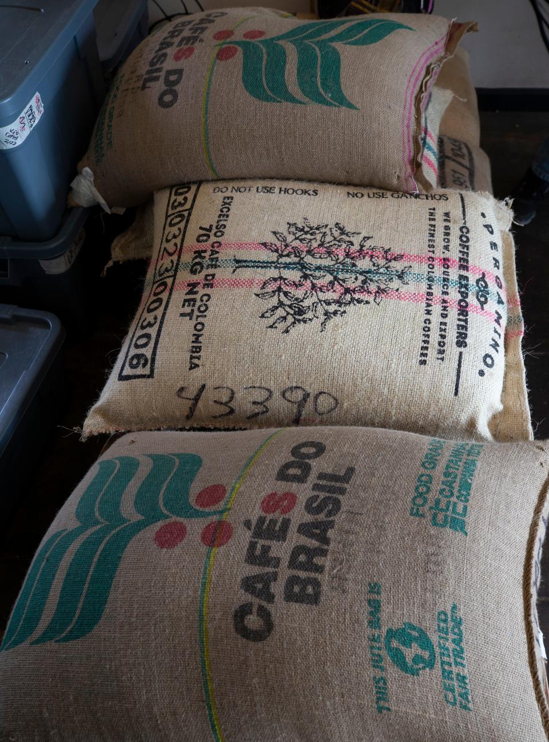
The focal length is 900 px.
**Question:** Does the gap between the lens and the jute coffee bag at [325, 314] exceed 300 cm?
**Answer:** no

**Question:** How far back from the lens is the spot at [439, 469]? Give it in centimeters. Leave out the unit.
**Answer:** 162

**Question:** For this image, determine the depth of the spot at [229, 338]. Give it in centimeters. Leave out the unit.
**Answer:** 192

